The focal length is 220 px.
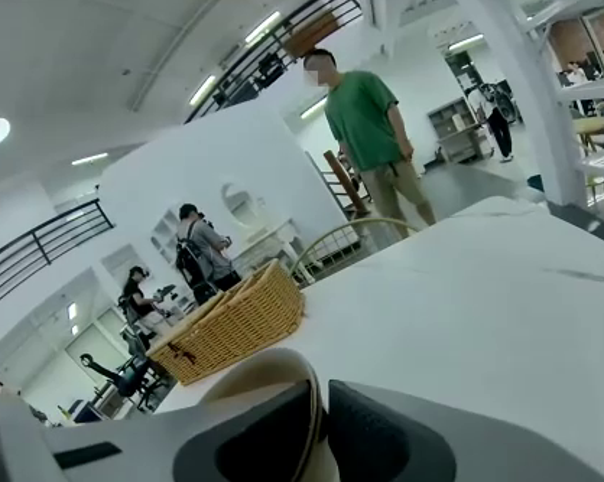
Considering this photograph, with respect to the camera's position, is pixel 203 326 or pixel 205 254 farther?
pixel 205 254

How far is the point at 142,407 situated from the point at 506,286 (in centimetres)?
421.3

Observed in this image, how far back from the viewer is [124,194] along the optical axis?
3.481 meters

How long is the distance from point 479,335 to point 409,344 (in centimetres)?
5.7

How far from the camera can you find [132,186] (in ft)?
11.024

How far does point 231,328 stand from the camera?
31.3cm

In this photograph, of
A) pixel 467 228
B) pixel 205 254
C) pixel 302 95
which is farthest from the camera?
pixel 302 95

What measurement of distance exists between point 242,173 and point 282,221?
0.804 meters

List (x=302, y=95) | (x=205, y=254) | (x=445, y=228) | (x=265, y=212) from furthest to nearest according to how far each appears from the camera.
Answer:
(x=302, y=95), (x=265, y=212), (x=205, y=254), (x=445, y=228)

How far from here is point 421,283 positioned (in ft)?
0.715

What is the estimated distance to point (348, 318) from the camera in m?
0.248

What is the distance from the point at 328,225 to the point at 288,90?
289.1 cm

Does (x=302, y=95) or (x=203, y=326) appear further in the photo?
(x=302, y=95)

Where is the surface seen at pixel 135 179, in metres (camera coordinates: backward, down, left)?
(-3.284, -1.117, 2.823)

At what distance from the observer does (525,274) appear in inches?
5.04

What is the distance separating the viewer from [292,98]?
13.044 feet

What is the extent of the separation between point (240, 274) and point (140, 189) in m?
2.365

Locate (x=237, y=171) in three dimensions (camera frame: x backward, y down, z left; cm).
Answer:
(-272.9, -89.2, 81.0)

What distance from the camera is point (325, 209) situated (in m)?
2.570

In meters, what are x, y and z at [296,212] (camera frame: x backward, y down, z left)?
(-2.693, -0.346, 0.063)

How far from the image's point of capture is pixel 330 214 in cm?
257.0

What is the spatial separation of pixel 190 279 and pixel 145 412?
2378 mm

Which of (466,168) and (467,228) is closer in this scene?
(467,228)
